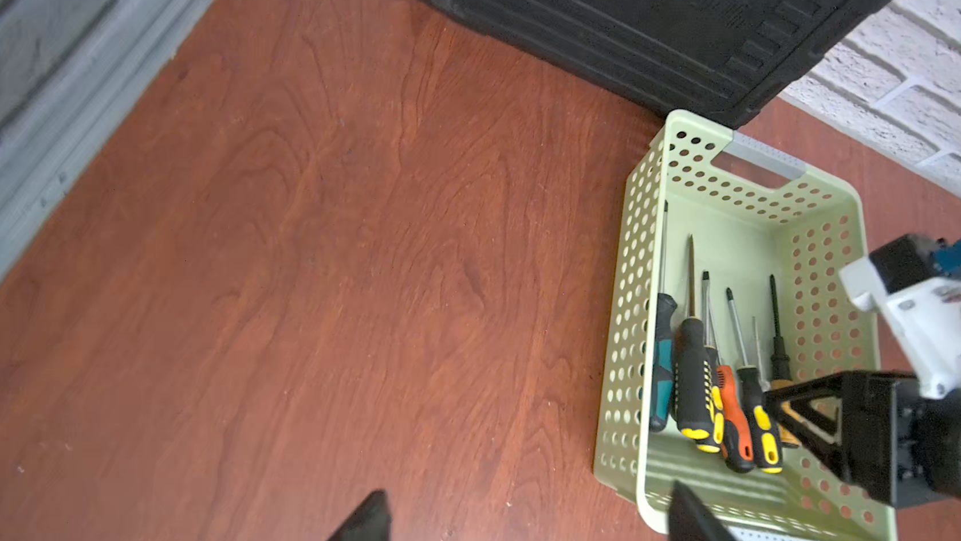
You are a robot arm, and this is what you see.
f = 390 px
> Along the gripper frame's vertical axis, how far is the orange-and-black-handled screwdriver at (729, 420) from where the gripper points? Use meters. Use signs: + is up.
-0.164
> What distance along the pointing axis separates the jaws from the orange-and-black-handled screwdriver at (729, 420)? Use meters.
0.178
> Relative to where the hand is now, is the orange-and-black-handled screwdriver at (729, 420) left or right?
right
